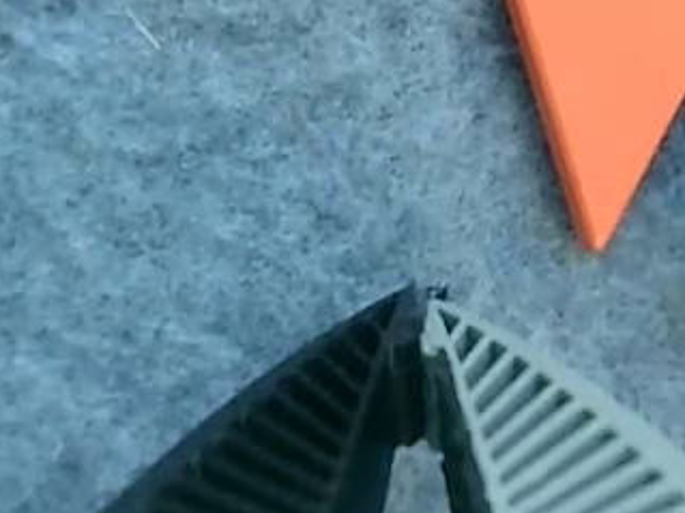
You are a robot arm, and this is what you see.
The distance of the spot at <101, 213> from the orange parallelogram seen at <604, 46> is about 6.9 cm.
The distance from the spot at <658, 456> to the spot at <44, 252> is 8.3 cm.
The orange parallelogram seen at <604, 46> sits 12.1 cm from the camera.
